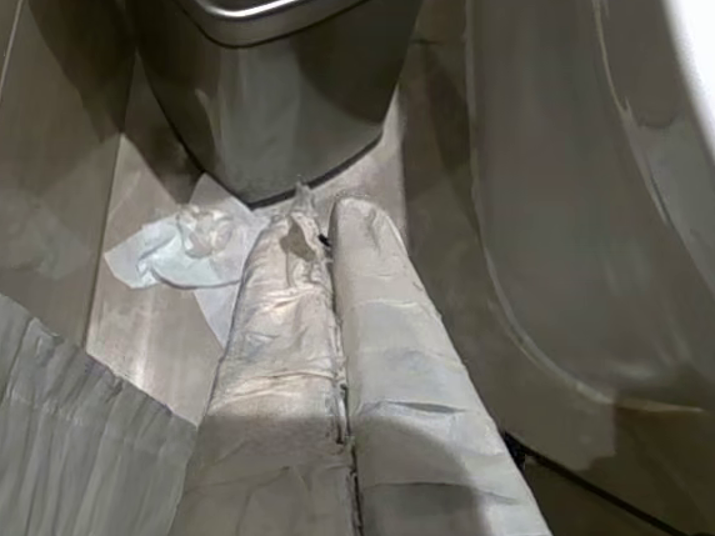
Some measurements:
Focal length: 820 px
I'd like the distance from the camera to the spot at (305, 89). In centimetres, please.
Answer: The spot at (305, 89) appears at a camera distance of 54.4 cm.
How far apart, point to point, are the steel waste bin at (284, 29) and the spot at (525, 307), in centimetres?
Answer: The estimated distance from the spot at (525, 307) to the steel waste bin at (284, 29) is 34.0 cm.
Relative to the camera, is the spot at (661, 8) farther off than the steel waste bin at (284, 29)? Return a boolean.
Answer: false
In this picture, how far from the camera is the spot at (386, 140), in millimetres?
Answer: Relative to the camera, the spot at (386, 140) sits at a depth of 747 mm.
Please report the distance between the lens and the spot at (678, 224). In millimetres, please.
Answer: The spot at (678, 224) sits 343 mm from the camera.
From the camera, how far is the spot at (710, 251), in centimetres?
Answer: The distance between the lens and the spot at (710, 251) is 32.4 cm.
